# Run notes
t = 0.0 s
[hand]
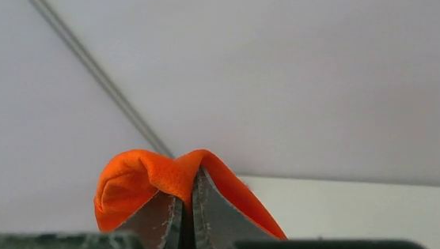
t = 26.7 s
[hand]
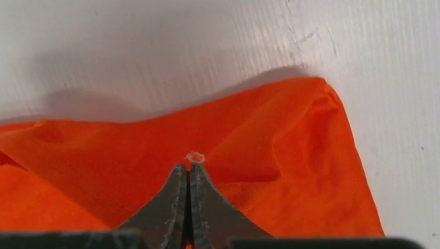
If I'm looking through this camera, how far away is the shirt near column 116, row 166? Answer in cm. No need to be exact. 23
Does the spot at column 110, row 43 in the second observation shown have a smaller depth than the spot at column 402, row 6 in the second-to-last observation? yep
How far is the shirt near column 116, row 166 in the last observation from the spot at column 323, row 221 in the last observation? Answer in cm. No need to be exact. 15
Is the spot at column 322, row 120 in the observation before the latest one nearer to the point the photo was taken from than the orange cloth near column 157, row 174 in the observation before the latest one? nope
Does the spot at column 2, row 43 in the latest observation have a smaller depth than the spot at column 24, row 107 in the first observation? yep
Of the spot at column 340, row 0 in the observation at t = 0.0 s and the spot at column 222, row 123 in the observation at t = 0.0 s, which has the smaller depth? spot at column 340, row 0 in the observation at t = 0.0 s
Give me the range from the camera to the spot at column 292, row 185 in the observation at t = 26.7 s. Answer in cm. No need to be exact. 24
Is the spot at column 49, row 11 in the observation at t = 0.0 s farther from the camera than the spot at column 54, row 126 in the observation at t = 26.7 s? yep
